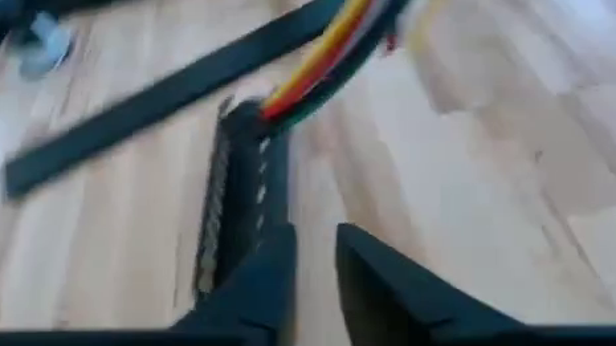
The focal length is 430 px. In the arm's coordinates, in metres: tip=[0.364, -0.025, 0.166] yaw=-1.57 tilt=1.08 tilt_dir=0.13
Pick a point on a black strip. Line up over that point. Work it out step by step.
Black strip: at (235, 60)
Spot straight below the gripper: below the picture
Offset right in the picture ≈ -0.099 m
Offset up in the picture ≈ 0.323 m
Picture right, in the arm's axes = (cos(yaw), sin(yaw)) = (cos(-1.57), sin(-1.57)) = (0.001, -1.000)
Picture up, in the arm's axes = (-sin(yaw), cos(yaw)) = (1.000, 0.001)
Move = offset right × picture right + offset up × picture up = -0.099 × (0.001, -1.000) + 0.323 × (1.000, 0.001) = (0.323, 0.099) m
New position = tip + move = (0.364, -0.025) + (0.323, 0.099) = (0.687, 0.074) m
Length of the move = √(0.323² + 0.099²) = 0.338 m
Lined up to begin with (within 0.02 m)? 0.338 ≥ 0.02, so no
